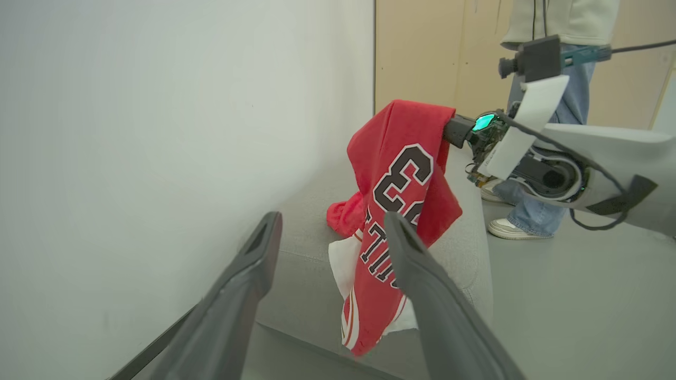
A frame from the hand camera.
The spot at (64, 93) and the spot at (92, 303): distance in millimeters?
472
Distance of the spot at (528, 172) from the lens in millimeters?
233
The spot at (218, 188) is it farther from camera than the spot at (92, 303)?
Yes.
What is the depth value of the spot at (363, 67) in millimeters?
1770
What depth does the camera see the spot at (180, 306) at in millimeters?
793
